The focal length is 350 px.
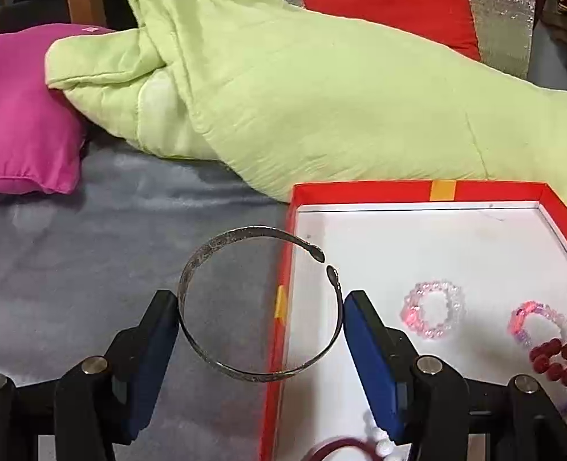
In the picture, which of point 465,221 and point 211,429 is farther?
point 465,221

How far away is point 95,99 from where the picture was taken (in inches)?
11.96

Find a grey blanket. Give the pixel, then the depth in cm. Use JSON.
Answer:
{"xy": [30, 301], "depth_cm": 24.4}

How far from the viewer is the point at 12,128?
11.35 inches

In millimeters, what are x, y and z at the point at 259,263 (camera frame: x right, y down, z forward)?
(-19, 26, 283)

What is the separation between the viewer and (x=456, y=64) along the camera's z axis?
0.283 metres

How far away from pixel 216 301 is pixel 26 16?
2.783ft

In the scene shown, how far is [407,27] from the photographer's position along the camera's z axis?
65.0cm

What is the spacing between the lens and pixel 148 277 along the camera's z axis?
27.4 centimetres

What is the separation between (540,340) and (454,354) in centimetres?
7.1

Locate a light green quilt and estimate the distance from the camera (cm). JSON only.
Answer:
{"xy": [315, 90], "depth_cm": 27.2}

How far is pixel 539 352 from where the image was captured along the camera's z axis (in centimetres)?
17.8

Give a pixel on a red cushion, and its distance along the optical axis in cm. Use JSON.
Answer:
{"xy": [395, 10], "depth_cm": 64.4}

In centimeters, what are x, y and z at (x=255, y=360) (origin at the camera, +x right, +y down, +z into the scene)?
(-1.7, 8.3, 21.2)

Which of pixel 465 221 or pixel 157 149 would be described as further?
pixel 157 149

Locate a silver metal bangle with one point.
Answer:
(248, 376)

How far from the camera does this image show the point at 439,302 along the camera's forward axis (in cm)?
22.9

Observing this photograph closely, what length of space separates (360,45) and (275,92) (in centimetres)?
9.2

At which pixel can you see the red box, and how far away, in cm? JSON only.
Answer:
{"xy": [279, 347], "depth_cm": 20.1}

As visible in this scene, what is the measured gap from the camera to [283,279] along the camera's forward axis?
22.8 cm
